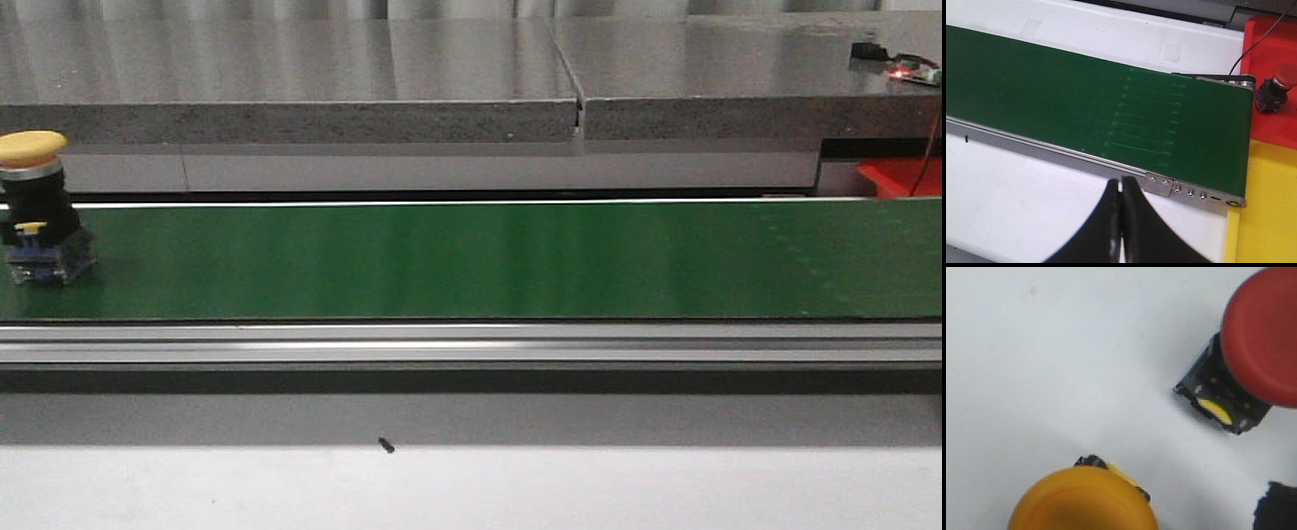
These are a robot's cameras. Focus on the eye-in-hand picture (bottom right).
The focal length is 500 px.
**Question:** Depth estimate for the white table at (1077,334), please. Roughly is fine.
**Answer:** 8 inches or so.

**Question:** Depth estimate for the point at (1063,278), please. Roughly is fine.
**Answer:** 8 inches or so.

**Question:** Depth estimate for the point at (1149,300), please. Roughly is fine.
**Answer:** 8 inches or so.

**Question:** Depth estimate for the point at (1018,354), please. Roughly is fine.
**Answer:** 8 inches or so.

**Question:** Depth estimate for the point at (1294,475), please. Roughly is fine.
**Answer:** 8 inches or so.

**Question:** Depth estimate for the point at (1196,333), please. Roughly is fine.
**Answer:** 8 inches or so.

